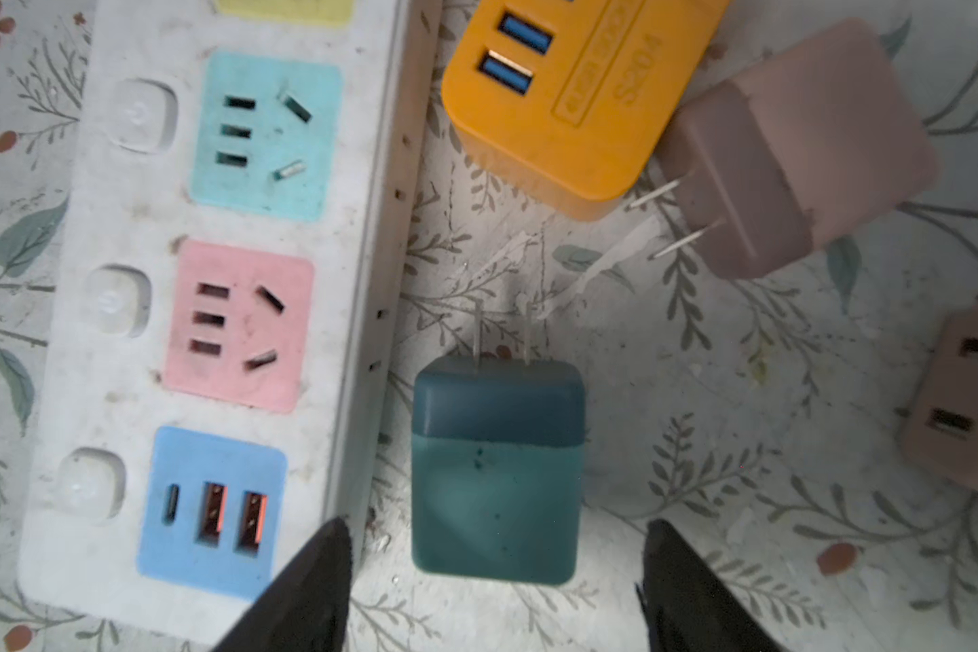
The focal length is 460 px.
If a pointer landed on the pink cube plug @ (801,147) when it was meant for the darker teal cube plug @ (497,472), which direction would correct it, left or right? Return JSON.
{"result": "left"}
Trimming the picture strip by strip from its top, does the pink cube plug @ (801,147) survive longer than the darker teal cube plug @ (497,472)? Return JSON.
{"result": "no"}
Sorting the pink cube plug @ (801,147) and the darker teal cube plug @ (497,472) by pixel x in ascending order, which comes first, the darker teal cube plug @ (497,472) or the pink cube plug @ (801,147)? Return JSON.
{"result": "the darker teal cube plug"}
